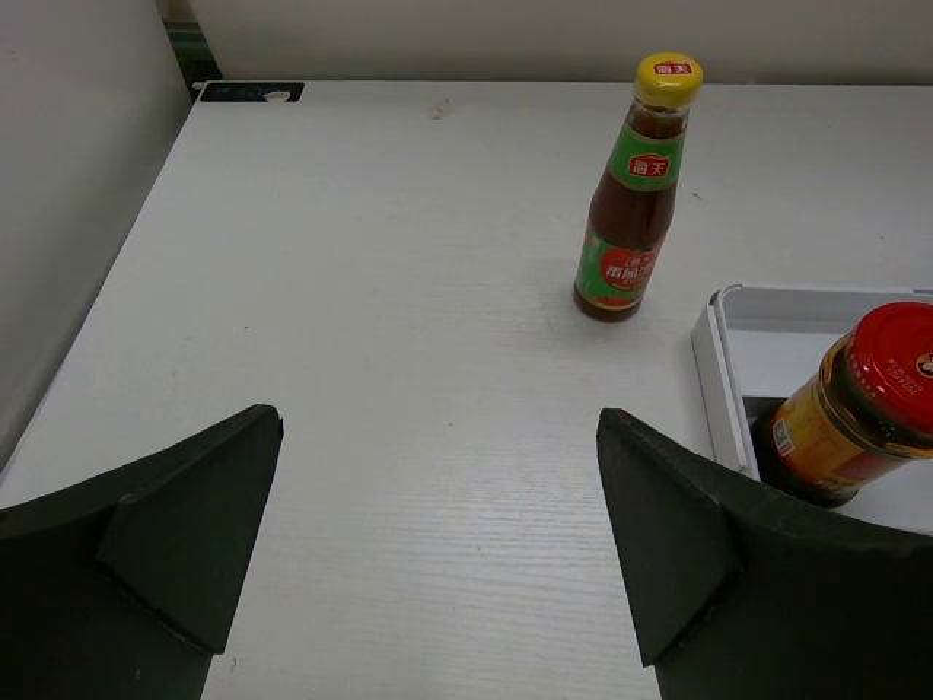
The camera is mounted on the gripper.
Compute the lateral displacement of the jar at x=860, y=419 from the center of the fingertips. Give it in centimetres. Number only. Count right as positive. 19.0
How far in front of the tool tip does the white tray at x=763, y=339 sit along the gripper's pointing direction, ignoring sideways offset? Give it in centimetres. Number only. 19.0
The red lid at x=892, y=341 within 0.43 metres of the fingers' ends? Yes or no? yes
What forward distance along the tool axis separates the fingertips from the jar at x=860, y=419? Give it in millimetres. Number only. 61
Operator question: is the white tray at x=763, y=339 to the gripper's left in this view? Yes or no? no
